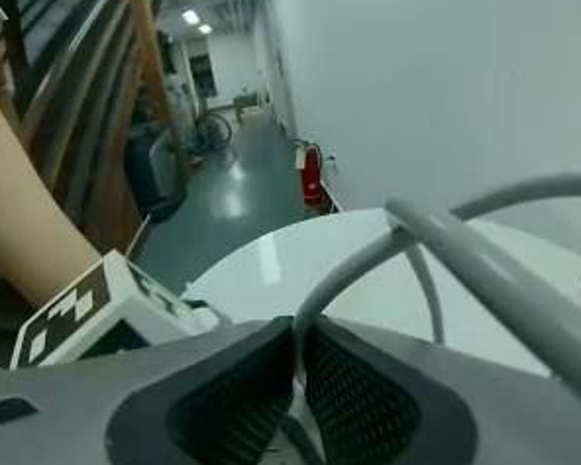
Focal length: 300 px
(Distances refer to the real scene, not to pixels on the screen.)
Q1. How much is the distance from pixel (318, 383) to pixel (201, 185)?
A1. About 2.55 meters.

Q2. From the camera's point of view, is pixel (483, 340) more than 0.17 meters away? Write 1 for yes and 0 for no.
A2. 1

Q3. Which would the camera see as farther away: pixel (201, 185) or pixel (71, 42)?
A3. Pixel (201, 185).

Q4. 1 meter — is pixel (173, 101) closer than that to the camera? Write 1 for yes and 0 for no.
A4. 0

